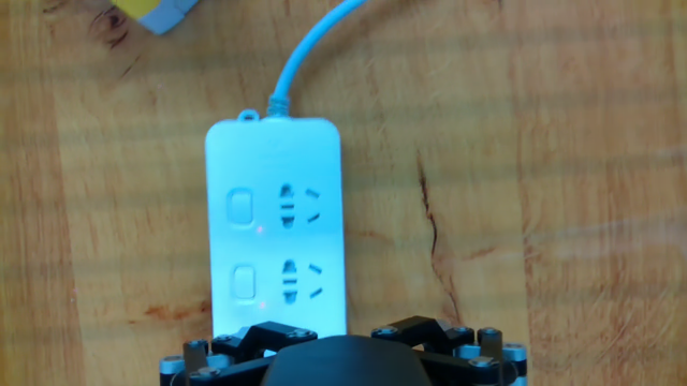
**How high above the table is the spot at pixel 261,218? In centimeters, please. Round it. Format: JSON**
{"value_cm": 3}

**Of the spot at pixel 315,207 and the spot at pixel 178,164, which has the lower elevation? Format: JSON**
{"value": "spot at pixel 178,164"}

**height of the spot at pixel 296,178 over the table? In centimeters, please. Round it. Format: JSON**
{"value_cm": 3}

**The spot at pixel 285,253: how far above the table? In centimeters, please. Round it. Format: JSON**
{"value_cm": 3}

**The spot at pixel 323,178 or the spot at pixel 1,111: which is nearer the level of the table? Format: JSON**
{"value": "spot at pixel 1,111"}

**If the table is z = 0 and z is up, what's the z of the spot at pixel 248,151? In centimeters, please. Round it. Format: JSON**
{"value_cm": 3}

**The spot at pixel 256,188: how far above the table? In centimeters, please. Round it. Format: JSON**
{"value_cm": 3}

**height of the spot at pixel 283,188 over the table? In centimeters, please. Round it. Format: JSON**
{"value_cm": 3}

